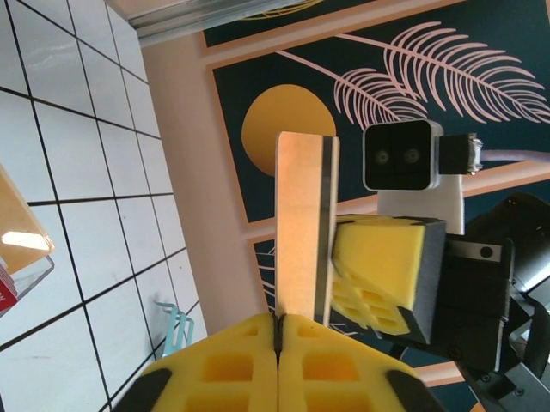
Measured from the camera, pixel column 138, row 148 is 0.51 meters away.
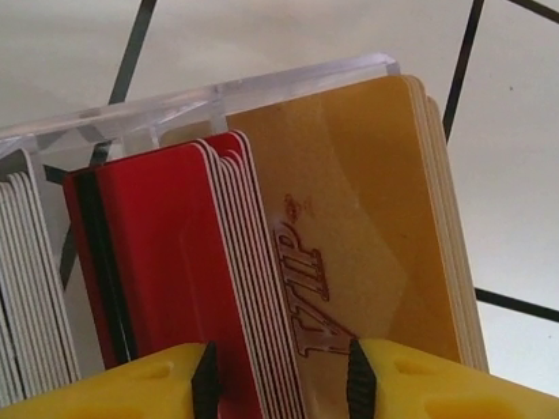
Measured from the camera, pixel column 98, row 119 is 0.14 meters away.
